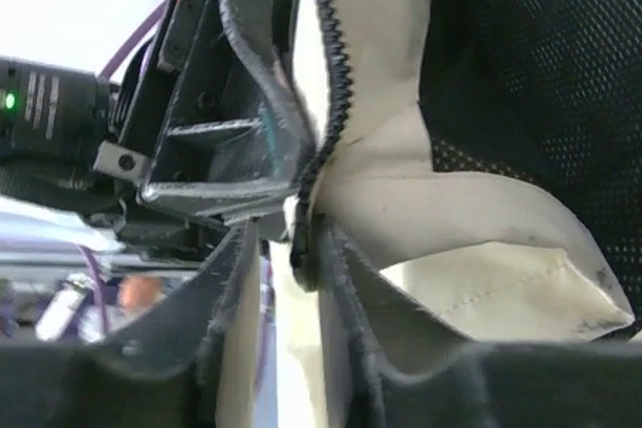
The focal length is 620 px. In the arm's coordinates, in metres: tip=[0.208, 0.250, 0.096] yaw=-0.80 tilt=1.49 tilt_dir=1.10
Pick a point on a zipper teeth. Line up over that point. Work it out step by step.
Zipper teeth: at (330, 4)
Going straight down, the gripper lands at: (599, 250)
Error right in the image ~ 0.015 m (as if seen from straight overhead; perspective puts the point's pixel left of the landing spot)
Error up in the image ~ 0.056 m
Image right, in the arm's axes = (cos(yaw), sin(yaw)) = (cos(-0.80), sin(-0.80)) = (0.697, -0.717)
Image up, in the arm's axes = (-sin(yaw), cos(yaw)) = (0.717, 0.697)
Move = error right * image right + error up * image up = 0.015 * (0.697, -0.717) + 0.056 * (0.717, 0.697) = (0.051, 0.028) m
Goal = tip + move = (0.208, 0.250) + (0.051, 0.028) = (0.259, 0.278) m
Length of the move = sqrt(0.051**2 + 0.028**2) = 0.058 m
Lined up already (within 0.02 m)? 0.058 >= 0.02, so no
